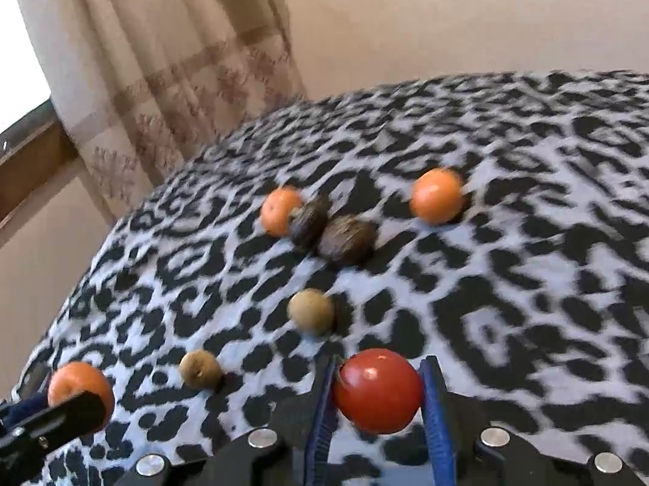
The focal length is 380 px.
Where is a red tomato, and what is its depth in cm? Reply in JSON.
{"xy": [377, 390], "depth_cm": 11.1}
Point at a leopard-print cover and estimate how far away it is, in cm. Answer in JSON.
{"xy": [587, 300], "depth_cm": 18.8}
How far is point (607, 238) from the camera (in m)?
0.212
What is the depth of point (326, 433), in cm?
9.6
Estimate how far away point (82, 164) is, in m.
0.648
